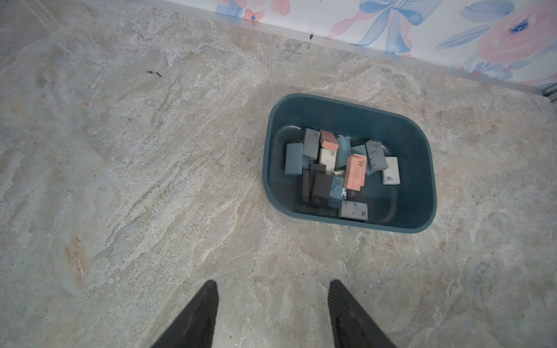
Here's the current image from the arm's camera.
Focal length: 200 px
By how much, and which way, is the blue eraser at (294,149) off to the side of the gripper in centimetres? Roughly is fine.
Right by 3 cm.
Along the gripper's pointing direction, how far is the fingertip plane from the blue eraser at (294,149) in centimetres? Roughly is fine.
22 cm.
